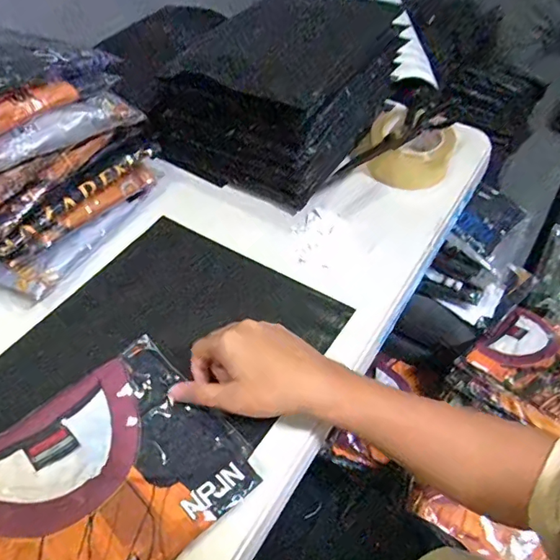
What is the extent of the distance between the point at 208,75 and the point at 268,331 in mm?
340

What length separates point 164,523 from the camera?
0.374m

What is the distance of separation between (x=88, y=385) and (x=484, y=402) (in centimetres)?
68.2

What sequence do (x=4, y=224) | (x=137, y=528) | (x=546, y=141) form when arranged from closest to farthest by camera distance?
1. (x=137, y=528)
2. (x=4, y=224)
3. (x=546, y=141)

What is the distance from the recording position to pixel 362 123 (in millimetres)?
680

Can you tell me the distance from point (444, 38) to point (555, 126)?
0.424m

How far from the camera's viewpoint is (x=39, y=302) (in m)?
0.539

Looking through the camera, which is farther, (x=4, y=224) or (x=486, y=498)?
(x=4, y=224)

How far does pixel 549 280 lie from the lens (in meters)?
0.975

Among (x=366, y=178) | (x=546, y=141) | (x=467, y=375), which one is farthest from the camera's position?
(x=546, y=141)

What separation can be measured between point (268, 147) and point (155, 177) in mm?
158

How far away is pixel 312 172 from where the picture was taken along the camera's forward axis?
0.620m

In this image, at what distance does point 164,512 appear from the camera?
1.248 feet

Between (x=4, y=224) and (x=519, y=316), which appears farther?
(x=519, y=316)

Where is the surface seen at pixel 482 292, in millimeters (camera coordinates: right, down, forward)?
(379, 25, 906)

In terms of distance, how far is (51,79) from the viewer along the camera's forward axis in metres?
0.538

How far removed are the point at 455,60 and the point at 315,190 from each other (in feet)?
2.338

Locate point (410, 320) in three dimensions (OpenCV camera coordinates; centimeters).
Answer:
(27.4, 8.6, 101.7)

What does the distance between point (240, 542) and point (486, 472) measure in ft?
0.735

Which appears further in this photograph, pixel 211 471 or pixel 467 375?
pixel 467 375

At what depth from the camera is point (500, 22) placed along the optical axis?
100.6 cm

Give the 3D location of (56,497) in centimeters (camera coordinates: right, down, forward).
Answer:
(-18.6, 18.1, 39.6)

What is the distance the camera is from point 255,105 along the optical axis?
586 mm
